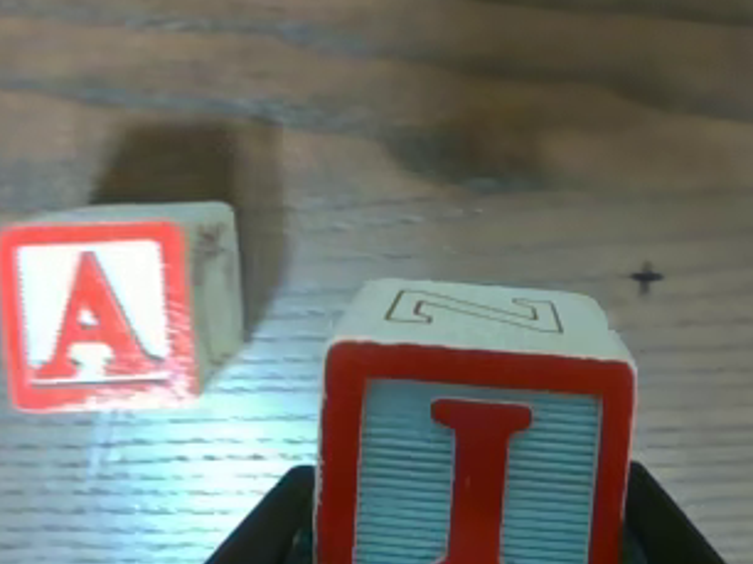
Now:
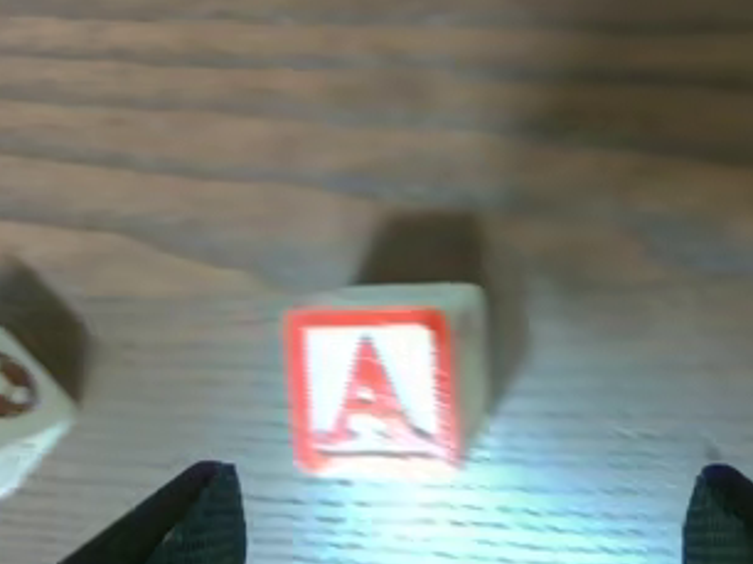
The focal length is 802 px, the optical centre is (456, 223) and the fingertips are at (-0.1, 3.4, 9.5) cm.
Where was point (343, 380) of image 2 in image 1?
[61, 304]
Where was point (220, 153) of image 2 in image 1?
out of view
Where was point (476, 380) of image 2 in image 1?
[224, 302]
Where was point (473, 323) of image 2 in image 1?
[219, 241]
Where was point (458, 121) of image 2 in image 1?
[212, 25]
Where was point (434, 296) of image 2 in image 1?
[173, 212]
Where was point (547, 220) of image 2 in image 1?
[309, 133]
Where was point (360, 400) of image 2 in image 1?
[81, 325]
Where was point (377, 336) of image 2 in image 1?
[101, 253]
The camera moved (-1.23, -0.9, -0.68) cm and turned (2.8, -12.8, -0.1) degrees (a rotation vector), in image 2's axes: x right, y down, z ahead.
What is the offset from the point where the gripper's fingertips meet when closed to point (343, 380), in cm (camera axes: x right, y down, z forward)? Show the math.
Match in image 1: (61, 304)
Lens distortion: small
With the camera's turn undone = (61, 304) rotated by (-2.8, 12.8, 0.1) degrees = (263, 336)
Parallax in x = 263 - 343 = -80 px
Pixels from centre = 263 - 456 = -193 px
Depth = (focal length * move right - pixels from centre * move ahead) / parallax = (802 * (-1.23) - (-193) * (-0.68)) / (-80) = (-986.46 - 131.24) / (-80) = -1117.7 / (-80) = 14.0 cm
Right of the camera = (x - centre x) * depth / focal length = (343 - 456) * 14.0 / 802 = -2.0 cm
Down from the camera = (y - centre y) * depth / focal length = (380 - 223) * 14.0 / 802 = 2.7 cm
From the fingertips = (right, down, depth) - fingertips = (-2.0, 2.7, 14.0) - (-0.1, 3.4, 9.5) = (-1.9, -0.7, 4.5) cm
If I closed now, would that point be between the fingertips? no
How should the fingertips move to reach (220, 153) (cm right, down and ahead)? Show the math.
Match in image 1: out of view, so can't triangulate
Depth: about 17.6 cm
Right of the camera = (x - centre x) * depth / focal length = (220 - 456) * 17.6 / 802 = -5.2 cm
Down from the camera = (y - centre y) * depth / focal length = (153 - 223) * 17.6 / 802 = -1.5 cm
From the fingertips = (right, down, depth) - fingertips = (-5.2, -1.5, 17.6) - (-0.1, 3.4, 9.5) = (-5.1, -4.9, 8.1) cm
If I closed now, would that point be between the fingertips? no
